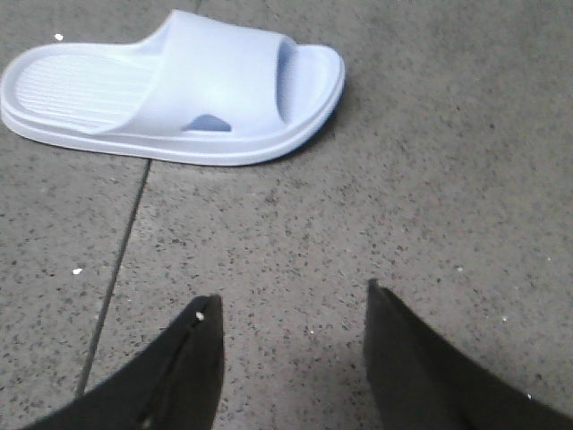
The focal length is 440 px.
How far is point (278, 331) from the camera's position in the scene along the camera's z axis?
0.788ft

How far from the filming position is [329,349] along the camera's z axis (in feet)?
0.770

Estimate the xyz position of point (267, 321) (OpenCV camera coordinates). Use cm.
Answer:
(-0.9, 6.4, 24.3)

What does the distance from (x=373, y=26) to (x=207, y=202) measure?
22.0 centimetres

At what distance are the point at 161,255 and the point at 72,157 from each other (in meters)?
0.104

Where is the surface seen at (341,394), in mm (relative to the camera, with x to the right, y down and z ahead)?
(29, 95, 223)

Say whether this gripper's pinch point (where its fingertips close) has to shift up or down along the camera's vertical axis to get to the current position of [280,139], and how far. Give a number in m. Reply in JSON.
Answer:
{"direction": "up", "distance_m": 0.075}

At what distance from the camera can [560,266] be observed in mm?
260

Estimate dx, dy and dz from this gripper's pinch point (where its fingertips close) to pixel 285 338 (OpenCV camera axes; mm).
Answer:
(-2, 40, 121)

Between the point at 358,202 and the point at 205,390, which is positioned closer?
the point at 205,390

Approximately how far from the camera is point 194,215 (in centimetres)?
28.0

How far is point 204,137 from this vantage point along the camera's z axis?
0.284m

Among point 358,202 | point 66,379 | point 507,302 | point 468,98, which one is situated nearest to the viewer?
point 66,379

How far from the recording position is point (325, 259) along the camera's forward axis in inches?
10.34

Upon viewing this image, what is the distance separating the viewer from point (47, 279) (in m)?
0.257

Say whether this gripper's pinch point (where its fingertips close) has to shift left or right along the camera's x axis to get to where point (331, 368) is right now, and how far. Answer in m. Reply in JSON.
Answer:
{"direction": "right", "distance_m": 0.022}

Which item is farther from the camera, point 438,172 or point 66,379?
point 438,172

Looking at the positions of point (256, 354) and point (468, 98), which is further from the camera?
point (468, 98)

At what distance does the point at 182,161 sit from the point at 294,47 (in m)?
0.118

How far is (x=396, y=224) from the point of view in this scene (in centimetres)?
27.5

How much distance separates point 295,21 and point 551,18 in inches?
8.78

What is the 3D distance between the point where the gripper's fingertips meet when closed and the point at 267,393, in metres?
0.125

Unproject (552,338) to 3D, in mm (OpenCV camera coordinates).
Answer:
(144, 71, 238)

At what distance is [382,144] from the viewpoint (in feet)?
1.018

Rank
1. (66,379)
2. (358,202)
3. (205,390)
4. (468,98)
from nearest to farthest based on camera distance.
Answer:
(205,390), (66,379), (358,202), (468,98)

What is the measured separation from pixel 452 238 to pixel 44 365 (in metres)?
0.239

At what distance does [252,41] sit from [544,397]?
10.50 inches
